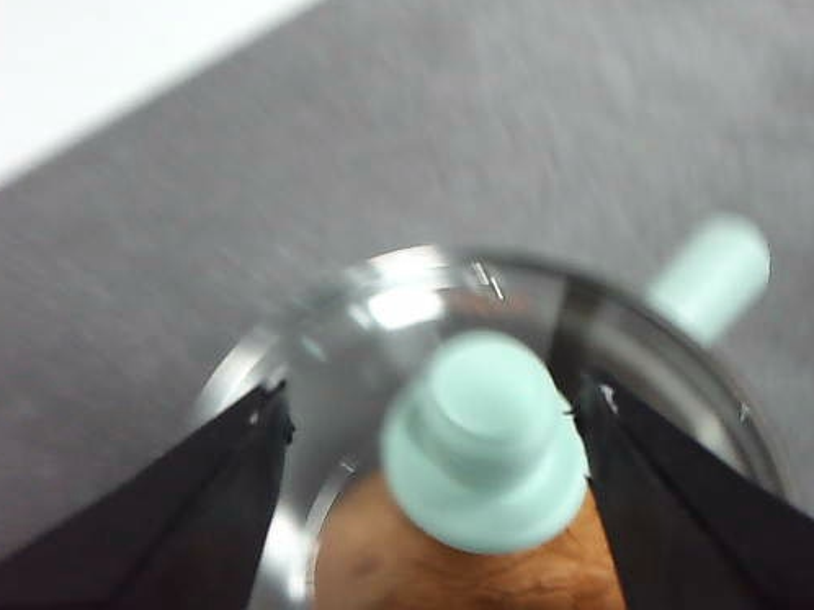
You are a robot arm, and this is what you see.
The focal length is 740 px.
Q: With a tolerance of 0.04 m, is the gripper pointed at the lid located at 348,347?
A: No.
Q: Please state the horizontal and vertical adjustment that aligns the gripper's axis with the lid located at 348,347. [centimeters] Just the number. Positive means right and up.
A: -2.9, -5.1
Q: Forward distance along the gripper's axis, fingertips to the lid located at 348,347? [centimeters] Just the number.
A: 10.4
